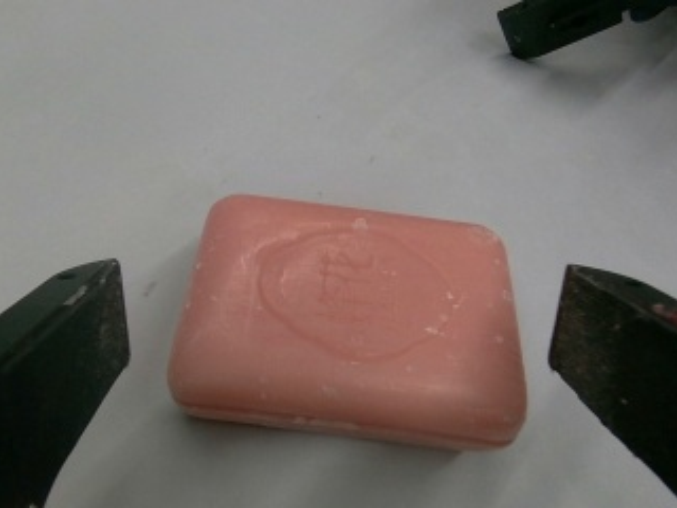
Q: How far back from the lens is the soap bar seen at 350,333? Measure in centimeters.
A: Around 9.9 cm.
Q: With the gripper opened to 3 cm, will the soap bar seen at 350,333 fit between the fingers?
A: No.
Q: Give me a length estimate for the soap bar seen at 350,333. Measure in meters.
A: Around 0.074 m.
